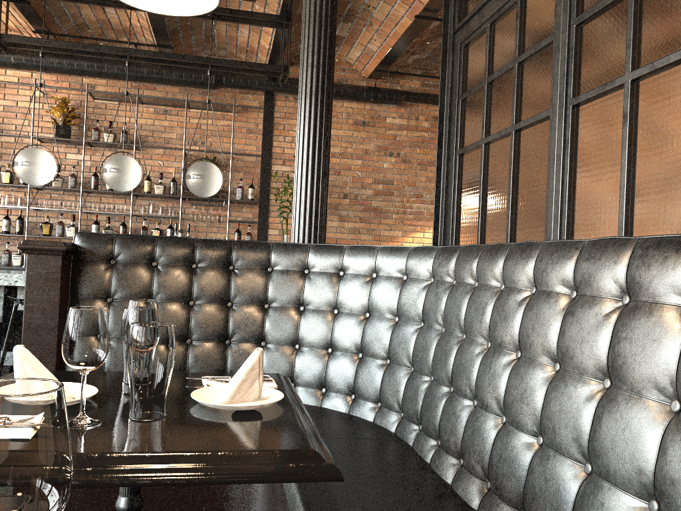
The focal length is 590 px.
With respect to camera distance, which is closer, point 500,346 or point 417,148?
point 500,346

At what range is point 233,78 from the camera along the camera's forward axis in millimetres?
6911

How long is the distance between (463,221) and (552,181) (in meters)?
0.92

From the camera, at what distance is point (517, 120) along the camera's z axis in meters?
2.64

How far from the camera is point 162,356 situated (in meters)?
1.28

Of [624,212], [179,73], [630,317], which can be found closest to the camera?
[630,317]

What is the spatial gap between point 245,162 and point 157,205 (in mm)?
1239

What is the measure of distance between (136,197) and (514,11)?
566 cm

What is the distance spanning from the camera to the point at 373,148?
751cm

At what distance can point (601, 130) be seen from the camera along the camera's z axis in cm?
205

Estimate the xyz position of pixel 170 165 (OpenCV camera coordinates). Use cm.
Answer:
(-213, -113, 741)

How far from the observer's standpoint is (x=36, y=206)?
7.04m

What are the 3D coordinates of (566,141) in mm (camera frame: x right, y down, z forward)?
(851, -430, 2224)

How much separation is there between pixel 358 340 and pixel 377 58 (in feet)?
16.8

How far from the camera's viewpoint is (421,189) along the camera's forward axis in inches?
301

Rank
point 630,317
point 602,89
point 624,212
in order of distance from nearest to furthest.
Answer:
point 630,317
point 624,212
point 602,89

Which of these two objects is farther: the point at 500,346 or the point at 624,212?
the point at 624,212

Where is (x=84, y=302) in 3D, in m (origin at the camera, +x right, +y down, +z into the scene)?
(-1.13, 0.21, 2.61)

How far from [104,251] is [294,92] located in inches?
191

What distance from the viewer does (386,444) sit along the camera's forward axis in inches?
80.0

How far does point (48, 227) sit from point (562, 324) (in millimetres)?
6810

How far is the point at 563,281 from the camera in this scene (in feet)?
4.64

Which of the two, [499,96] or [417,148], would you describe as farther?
[417,148]
